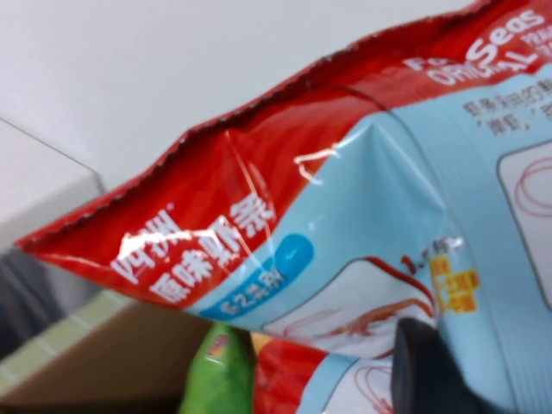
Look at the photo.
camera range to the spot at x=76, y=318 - 55.5 cm.
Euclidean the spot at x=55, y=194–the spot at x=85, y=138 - 7.9 cm.
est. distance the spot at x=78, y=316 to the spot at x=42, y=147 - 24.3 cm.
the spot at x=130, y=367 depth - 38.7 cm.
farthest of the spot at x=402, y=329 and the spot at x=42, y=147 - The spot at x=42, y=147.
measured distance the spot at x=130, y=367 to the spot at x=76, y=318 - 19.7 cm.
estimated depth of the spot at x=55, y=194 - 61.3 cm.
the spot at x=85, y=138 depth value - 59.0 cm.
